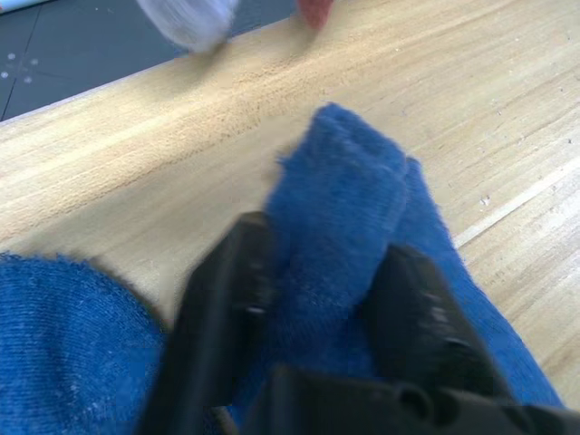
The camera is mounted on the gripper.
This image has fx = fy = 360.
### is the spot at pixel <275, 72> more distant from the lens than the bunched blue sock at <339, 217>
Yes

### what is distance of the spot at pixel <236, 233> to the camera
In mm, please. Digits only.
76

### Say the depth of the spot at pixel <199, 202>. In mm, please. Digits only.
120

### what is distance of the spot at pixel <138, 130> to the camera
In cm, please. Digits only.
12.7

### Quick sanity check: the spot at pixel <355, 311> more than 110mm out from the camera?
No

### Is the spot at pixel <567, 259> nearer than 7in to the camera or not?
Yes

